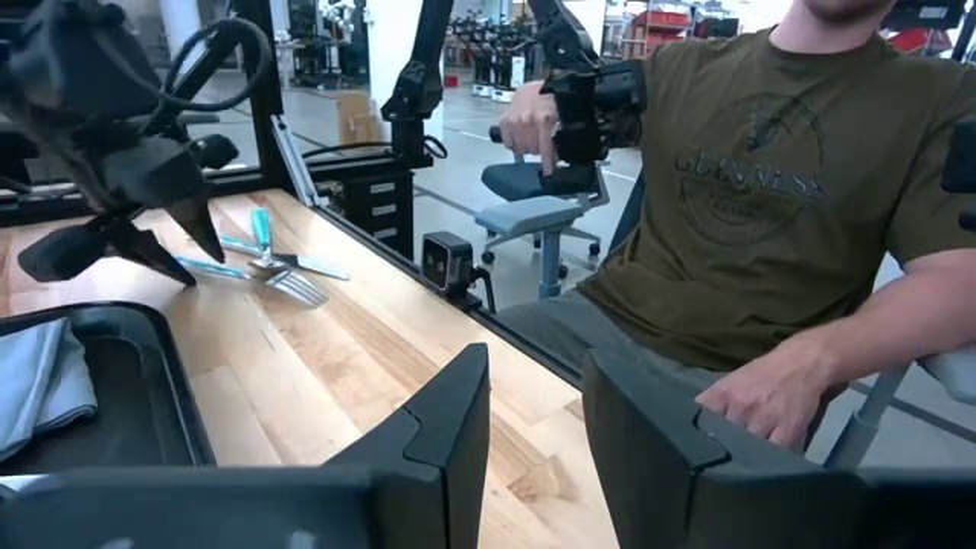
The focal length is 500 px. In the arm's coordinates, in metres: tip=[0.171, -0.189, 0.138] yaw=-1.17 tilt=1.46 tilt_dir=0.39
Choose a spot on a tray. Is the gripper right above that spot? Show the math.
Tray: pixel (144, 432)
Going straight down, the gripper lands: below the image
Gap right in the image ≈ -0.215 m
Gap up in the image ≈ 0.140 m
Image right, in the arm's axes = (cos(yaw), sin(yaw)) = (cos(-1.17), sin(-1.17)) = (0.390, -0.921)
Image up, in the arm's axes = (-sin(yaw), cos(yaw)) = (0.921, 0.390)
Move = gap right · image right + gap up · image up = -0.215 · (0.390, -0.921) + 0.140 · (0.921, 0.390) = (0.045, 0.253) m
New position = tip + move = (0.171, -0.189) + (0.045, 0.253) = (0.216, 0.064) m
Distance to move = √(0.045² + 0.253²) = 0.257 m
Lined up (within 0.02 m)? 0.257 ≥ 0.02, so no
